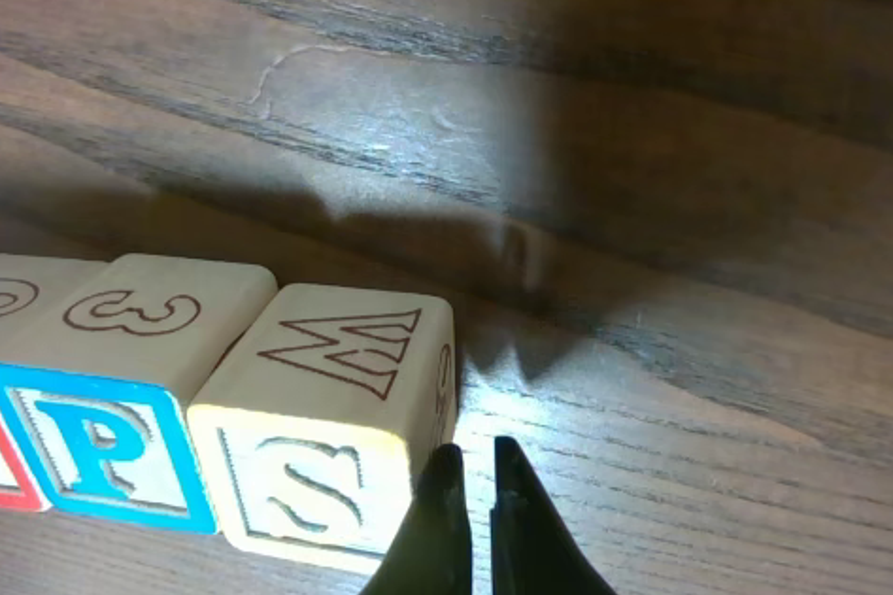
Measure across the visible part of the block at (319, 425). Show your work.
Physical size ≈ 4.1 cm
Edge pixels: (295, 558), (344, 290)
Apparent size = √((344 − 295)² + (558 − 290)²) = 272 px
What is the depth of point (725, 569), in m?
0.12
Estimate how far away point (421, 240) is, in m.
0.10
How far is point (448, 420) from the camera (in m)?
0.10
